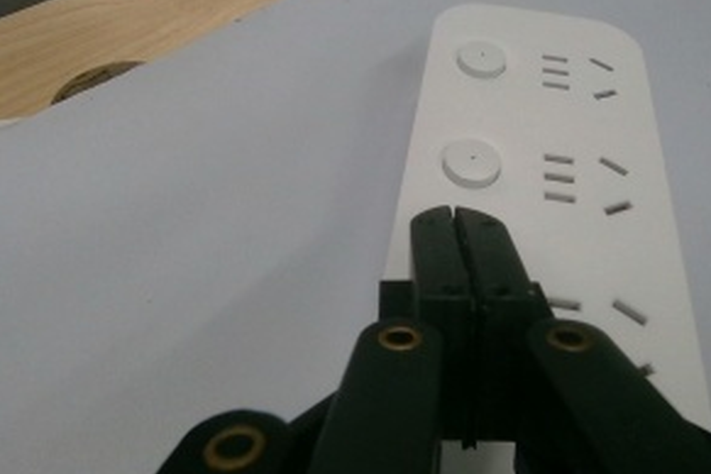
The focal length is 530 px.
To pick up the round button at <472, 164>, how wide is it across?
0.6 in
Please give distance of the white power strip at <536, 145> from the round button at <472, 164>.
0.8 in
